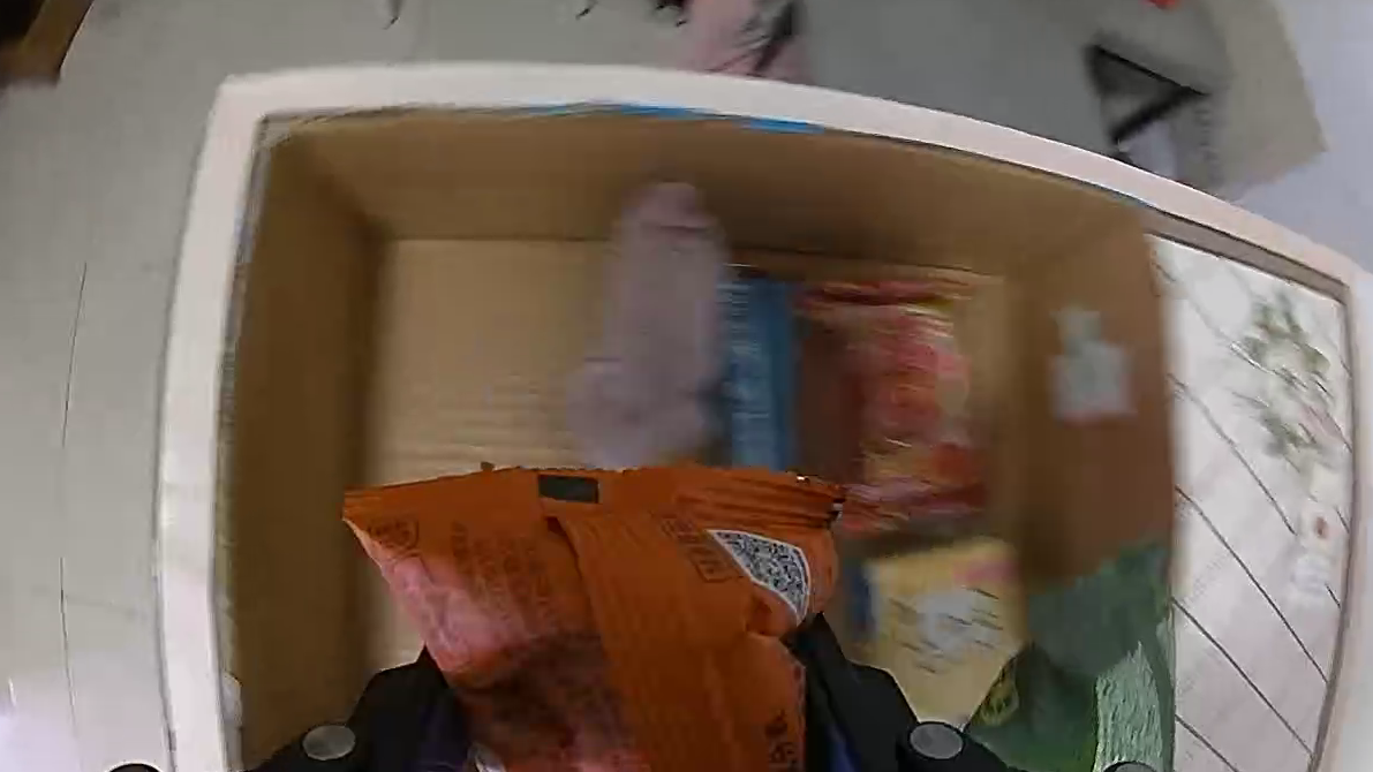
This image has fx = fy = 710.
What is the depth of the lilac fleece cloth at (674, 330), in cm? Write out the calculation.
Real size ~ 4.5 cm
Endpoints: (603, 321), (721, 336)
Size in the image = sqrt((721 - 603)**2 + (336 - 321)**2) = 119 px
Depth = focal length * real size / size in the image = 710 * 4.5 / 119 = 26.8 cm
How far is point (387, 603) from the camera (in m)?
0.282
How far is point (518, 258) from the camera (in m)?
0.299
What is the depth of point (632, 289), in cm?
25.5
